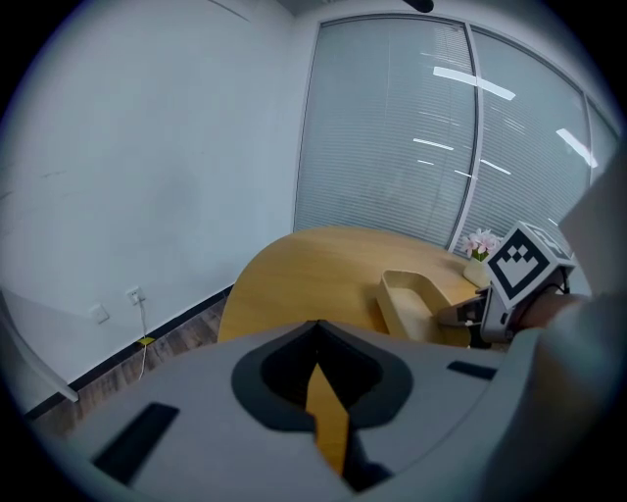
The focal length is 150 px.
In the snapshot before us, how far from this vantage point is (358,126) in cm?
66.2

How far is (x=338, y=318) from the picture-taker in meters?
0.212

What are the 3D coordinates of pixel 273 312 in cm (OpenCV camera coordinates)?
(-6.1, 9.1, 20.8)

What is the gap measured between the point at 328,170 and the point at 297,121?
398mm

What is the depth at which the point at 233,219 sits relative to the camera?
0.869m

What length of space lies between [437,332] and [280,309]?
0.817ft

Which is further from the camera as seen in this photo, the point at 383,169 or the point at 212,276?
the point at 212,276

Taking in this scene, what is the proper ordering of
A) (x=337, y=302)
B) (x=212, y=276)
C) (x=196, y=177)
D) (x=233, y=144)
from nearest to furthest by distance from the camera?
(x=337, y=302) → (x=196, y=177) → (x=233, y=144) → (x=212, y=276)

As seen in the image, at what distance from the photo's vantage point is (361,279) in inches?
12.34

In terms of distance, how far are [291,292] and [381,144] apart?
2.810ft

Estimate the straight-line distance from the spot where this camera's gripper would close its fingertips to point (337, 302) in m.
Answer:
0.140

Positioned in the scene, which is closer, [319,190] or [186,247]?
[186,247]

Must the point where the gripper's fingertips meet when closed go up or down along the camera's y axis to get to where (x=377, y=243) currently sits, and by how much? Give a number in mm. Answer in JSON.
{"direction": "up", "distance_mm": 85}

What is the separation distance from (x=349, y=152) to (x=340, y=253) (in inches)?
26.24

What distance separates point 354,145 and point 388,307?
2.835 feet

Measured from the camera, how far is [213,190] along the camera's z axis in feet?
2.269

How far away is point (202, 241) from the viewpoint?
74.6 cm

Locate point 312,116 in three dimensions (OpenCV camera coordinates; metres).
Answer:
(-0.016, -0.851, 0.736)

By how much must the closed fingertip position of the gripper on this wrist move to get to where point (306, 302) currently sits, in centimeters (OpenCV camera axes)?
(-2.2, 3.1, 12.6)

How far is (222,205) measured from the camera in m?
0.775

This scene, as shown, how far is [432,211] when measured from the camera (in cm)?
65.2

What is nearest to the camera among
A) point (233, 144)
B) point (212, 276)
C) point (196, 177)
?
point (196, 177)

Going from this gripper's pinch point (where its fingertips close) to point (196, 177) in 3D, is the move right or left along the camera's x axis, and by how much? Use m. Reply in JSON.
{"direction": "left", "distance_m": 0.609}

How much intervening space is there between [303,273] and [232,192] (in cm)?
78.6

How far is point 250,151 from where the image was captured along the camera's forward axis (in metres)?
0.773

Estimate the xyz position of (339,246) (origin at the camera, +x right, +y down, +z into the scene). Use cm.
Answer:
(8.1, -1.6, 47.5)

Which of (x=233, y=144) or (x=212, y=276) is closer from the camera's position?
(x=233, y=144)
